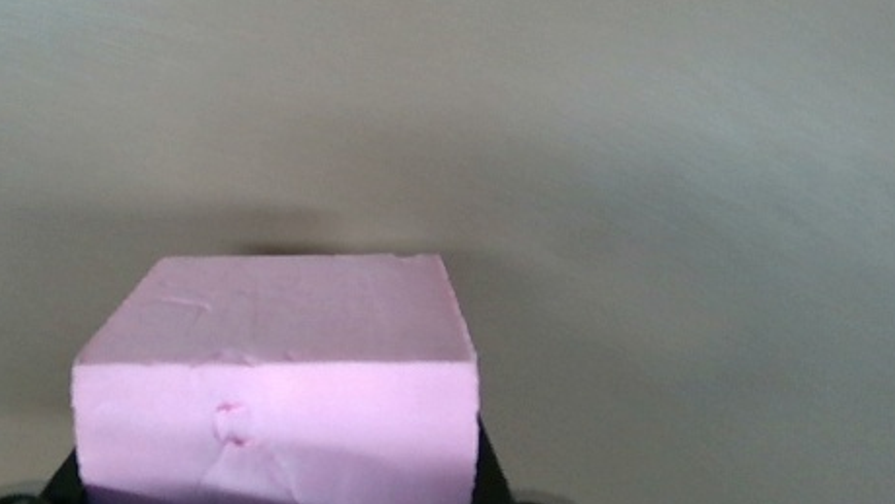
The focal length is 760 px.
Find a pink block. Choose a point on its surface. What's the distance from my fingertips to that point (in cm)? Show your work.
Where the fingertips would meet: at (291, 466), depth ≈ 16.4 cm
Pink block: at (275, 407), depth ≈ 11.6 cm
Ahead = object depth - fingertip depth = 11.6 - 16.4 = -4.8 cm
Right of the fingertips ≈ 0.1 cm
Down from the fingertips ≈ -2.8 cm
Total distance = √(ahead² + right² + down²) = √((-4.8)² + 0.1² + (-2.8)²) = 5.6 cm
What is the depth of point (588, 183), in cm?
21.5
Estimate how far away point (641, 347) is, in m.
0.222
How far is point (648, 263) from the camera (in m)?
0.219
